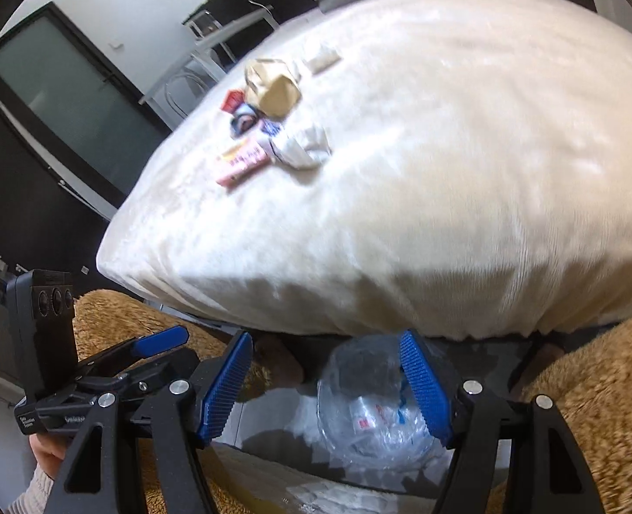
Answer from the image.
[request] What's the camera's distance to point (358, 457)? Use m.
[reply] Around 0.360 m
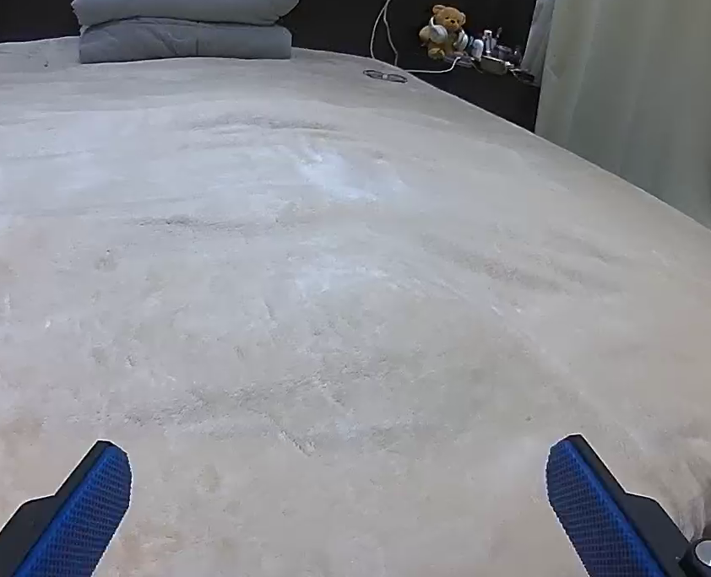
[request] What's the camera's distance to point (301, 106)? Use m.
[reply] Around 0.780 m
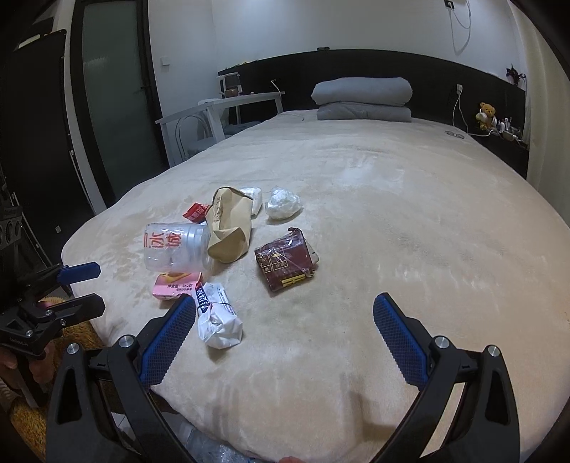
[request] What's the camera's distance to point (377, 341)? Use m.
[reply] Around 0.177 m
